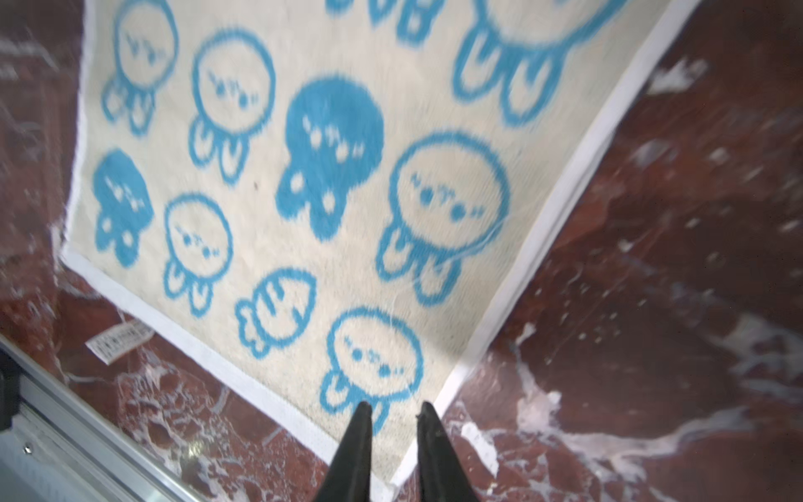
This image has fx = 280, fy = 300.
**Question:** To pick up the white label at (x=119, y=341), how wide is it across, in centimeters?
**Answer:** 1.9

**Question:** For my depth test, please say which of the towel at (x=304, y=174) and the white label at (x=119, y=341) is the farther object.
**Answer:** white label

